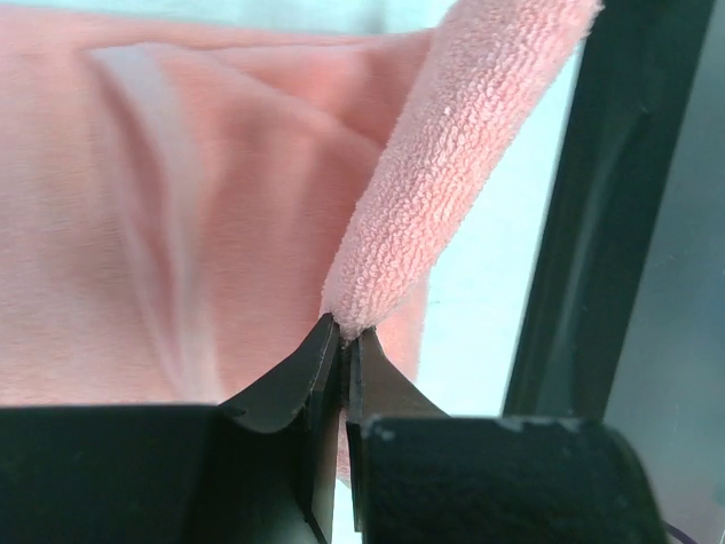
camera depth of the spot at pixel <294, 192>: 22 cm
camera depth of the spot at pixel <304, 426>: 7 cm
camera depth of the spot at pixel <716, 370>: 50 cm
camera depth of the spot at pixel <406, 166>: 13 cm
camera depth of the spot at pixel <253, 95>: 20 cm
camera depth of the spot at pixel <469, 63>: 12 cm
